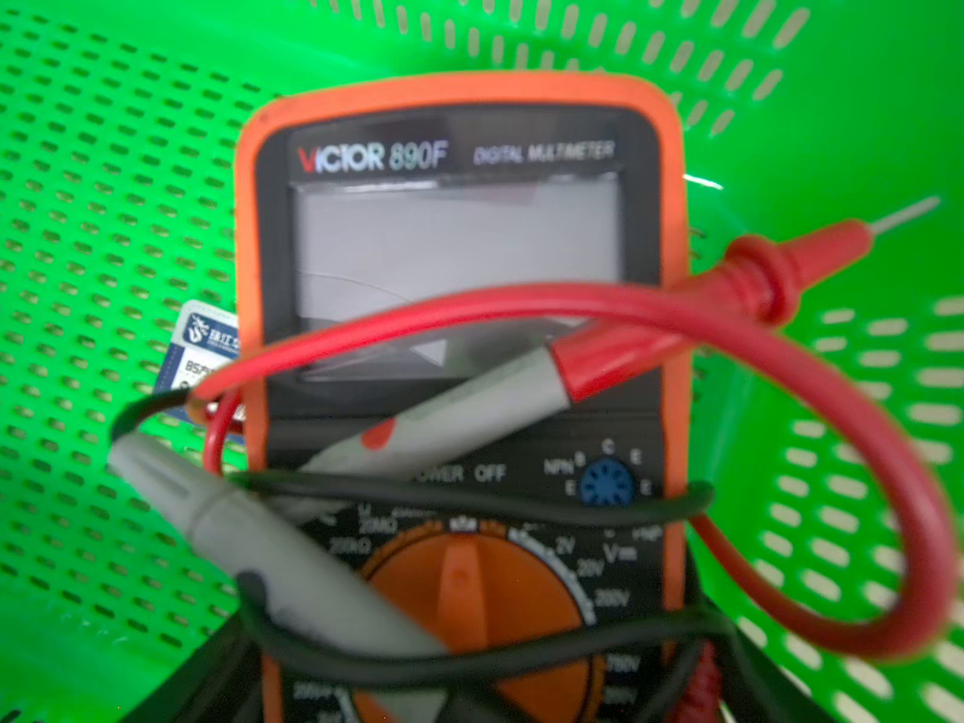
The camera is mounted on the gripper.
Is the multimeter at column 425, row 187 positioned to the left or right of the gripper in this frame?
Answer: Left
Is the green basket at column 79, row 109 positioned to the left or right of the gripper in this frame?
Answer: Left
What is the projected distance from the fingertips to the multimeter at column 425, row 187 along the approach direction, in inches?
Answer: Around 0.9 inches
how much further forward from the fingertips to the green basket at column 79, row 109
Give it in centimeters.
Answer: Around 14.2 centimeters
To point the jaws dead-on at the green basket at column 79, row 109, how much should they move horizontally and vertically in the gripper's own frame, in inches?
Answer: Left by 7.0 inches; up by 3.9 inches
